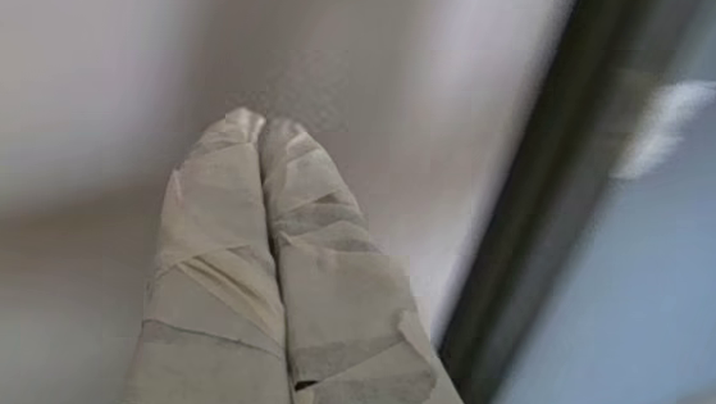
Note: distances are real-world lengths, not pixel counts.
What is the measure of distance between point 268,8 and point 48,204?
0.199 meters

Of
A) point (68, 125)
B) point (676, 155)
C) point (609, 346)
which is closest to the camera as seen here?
point (68, 125)

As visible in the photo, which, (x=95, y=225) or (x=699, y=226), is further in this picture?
(x=699, y=226)

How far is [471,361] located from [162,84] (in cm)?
58.7

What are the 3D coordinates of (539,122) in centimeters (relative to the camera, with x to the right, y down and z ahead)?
(14.8, -6.8, 75.4)

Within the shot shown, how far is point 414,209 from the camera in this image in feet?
2.478

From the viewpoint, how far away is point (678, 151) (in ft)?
2.290

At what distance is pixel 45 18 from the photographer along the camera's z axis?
1.439 feet

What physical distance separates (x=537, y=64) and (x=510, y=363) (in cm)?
35.9

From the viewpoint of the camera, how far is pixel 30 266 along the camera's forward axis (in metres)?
0.578

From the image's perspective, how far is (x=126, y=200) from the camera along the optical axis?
1.891ft

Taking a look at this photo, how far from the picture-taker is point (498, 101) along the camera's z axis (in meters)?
0.695

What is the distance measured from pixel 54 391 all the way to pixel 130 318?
0.113m

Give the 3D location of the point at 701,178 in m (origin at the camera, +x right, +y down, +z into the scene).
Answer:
(0.272, -0.019, 0.749)

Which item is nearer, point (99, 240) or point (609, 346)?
point (99, 240)

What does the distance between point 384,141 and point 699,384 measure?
766mm

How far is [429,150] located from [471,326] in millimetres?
320

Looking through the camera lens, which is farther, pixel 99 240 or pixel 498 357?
pixel 498 357

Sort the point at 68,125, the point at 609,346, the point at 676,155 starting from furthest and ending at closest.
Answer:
1. the point at 609,346
2. the point at 676,155
3. the point at 68,125

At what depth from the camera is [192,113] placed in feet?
1.786

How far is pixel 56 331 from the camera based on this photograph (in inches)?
25.63

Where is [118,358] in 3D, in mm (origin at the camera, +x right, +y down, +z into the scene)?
(-214, 140, 721)

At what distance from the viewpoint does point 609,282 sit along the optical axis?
83.0 cm
